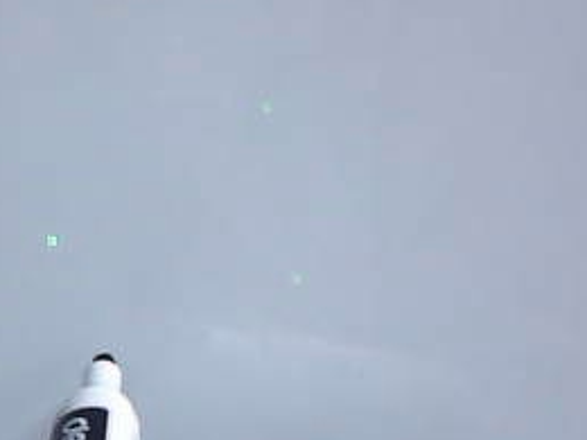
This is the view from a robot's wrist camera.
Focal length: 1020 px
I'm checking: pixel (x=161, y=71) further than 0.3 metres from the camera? no
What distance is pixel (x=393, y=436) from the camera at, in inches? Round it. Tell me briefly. Seen from the camera, pixel (x=393, y=436) lies at a depth of 7 inches.
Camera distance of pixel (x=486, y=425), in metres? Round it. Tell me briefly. The estimated depth of pixel (x=486, y=425) from the camera is 0.18 metres.
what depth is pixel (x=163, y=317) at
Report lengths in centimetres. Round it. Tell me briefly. The distance from the camera to pixel (x=163, y=317) is 20 centimetres.
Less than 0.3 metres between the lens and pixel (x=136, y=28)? yes
